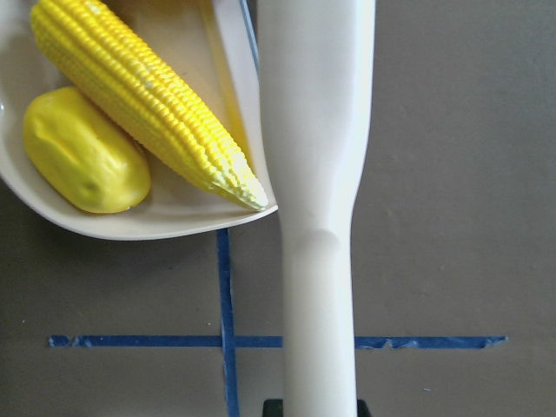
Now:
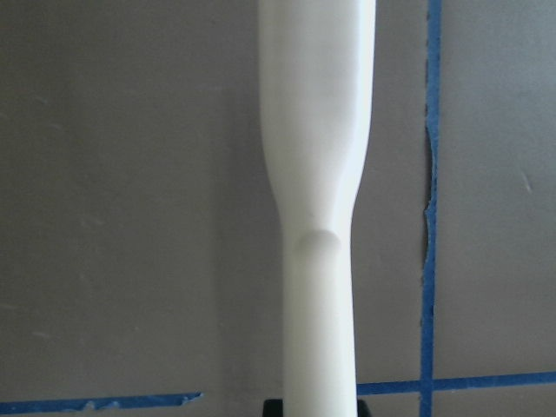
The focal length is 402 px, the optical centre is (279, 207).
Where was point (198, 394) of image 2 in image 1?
[503, 338]
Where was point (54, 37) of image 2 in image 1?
out of view
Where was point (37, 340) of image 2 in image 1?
hidden
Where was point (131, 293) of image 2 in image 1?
[440, 231]
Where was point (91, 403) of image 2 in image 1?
[390, 342]
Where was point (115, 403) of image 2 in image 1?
[414, 343]
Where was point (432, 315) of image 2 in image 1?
out of view
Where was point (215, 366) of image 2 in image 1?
[523, 309]
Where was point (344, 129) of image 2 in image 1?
moved
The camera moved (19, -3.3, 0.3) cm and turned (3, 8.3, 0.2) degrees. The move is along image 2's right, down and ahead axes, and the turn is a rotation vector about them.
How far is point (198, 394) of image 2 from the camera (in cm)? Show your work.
In image 1: (503, 338)
Lens distortion: small
With the camera's turn undone = (503, 338) rotated by (-3, -8.3, -0.2) degrees = (436, 351)
Shift in x = 436 - 198 = 238 px
Pixels from centre = 436 - 279 = 157 px
Depth = (focal length · move right - pixels from centre · move ahead) / shift = (402 · 19 - 157 · 0.3) / 238 = (7638 - 47.1) / 238 = 7590.9 / 238 = 31.9 cm
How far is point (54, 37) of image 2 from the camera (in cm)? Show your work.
In image 1: out of view, so can't triangulate
Depth ≈ 28.9 cm
